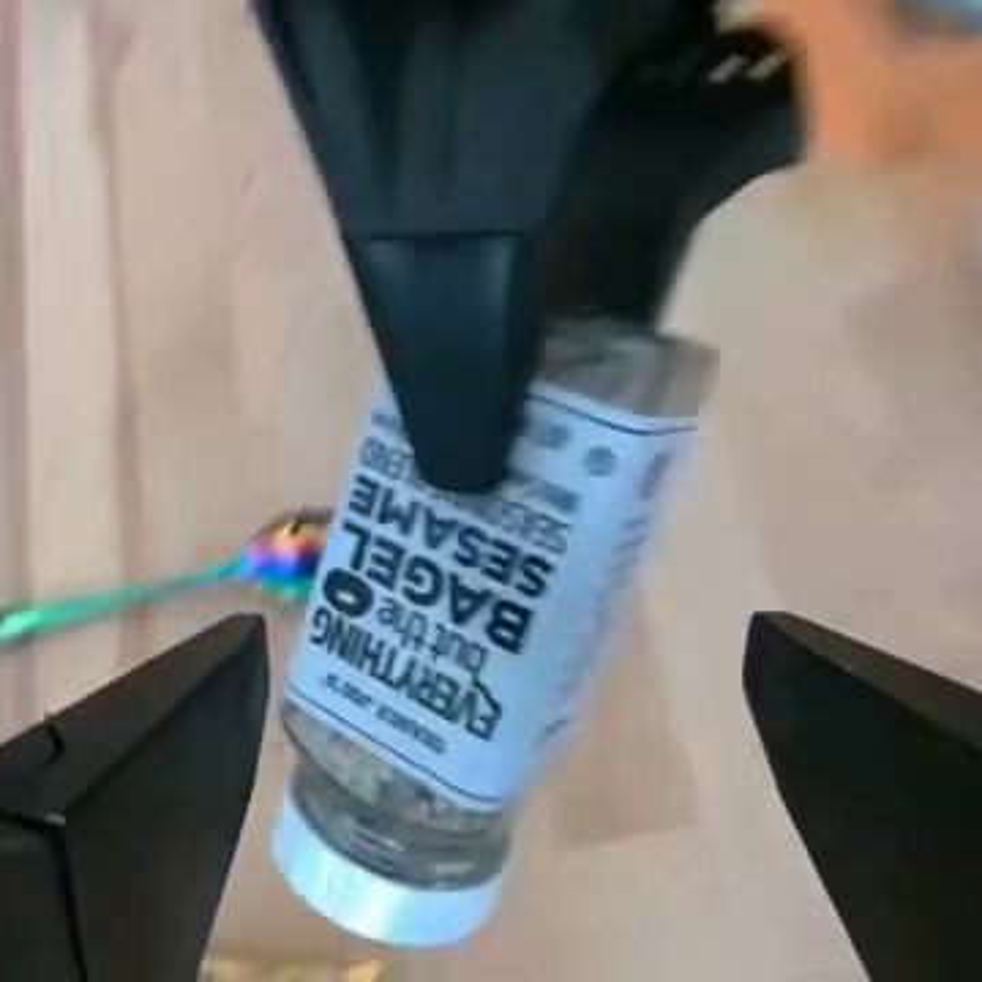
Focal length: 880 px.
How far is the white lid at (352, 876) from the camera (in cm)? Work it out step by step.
True span ~ 3.8 cm
Endpoints: (273, 849), (484, 921)
Apparent span = sqrt((484 - 273)**2 + (921 - 849)**2) = 223 px
Distance from the camera = focal length * true span / apparent span = 880 * 3.8 / 223 = 15.0 cm
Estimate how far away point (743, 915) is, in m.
0.287
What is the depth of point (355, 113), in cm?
11.2
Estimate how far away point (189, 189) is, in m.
0.408
